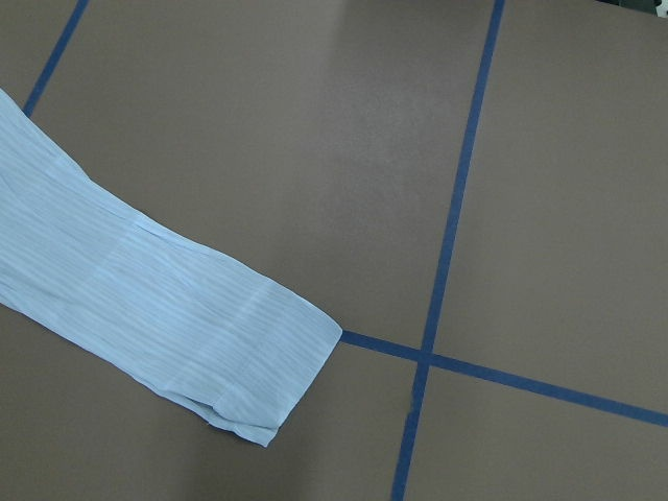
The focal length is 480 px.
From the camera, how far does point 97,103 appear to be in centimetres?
44.6

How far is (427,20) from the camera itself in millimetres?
482

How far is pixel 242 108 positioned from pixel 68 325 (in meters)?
0.240

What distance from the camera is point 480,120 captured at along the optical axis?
17.90 inches

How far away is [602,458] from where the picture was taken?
1.247 feet

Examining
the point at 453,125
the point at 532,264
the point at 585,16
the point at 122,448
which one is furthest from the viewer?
the point at 585,16

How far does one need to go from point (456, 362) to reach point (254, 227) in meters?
0.205

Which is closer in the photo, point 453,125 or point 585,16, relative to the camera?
point 453,125

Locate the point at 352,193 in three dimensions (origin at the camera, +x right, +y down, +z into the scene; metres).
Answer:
(0.015, -0.050, 0.431)

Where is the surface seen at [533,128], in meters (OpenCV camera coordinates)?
(0.187, -0.113, 0.454)

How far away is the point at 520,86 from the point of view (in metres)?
0.466

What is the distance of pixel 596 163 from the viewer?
44.7cm

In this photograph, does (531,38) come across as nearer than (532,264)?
No

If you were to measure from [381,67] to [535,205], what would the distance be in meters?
0.195

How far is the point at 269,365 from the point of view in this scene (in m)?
0.387

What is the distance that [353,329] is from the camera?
400mm

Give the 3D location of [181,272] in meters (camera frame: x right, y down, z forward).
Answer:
(-0.130, 0.020, 0.406)

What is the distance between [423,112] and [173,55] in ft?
0.801

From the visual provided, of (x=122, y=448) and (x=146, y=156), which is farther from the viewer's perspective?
(x=146, y=156)

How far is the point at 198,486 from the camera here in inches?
14.40

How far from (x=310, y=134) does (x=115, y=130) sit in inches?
6.99

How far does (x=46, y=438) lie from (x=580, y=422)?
1.374ft

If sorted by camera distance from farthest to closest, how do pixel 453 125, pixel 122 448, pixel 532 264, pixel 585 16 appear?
pixel 585 16 > pixel 453 125 > pixel 532 264 > pixel 122 448
